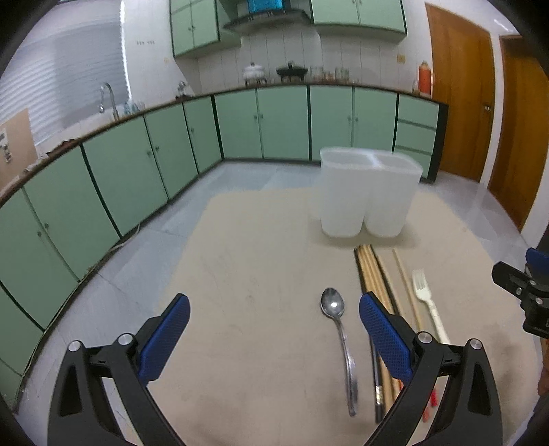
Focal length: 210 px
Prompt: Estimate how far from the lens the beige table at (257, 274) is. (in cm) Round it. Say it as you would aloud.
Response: twenty-eight centimetres

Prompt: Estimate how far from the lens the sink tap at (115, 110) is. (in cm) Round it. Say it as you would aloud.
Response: one hundred eleven centimetres

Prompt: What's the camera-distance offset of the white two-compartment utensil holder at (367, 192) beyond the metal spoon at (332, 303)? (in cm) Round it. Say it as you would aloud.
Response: four centimetres

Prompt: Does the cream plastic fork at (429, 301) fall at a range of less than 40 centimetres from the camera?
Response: yes

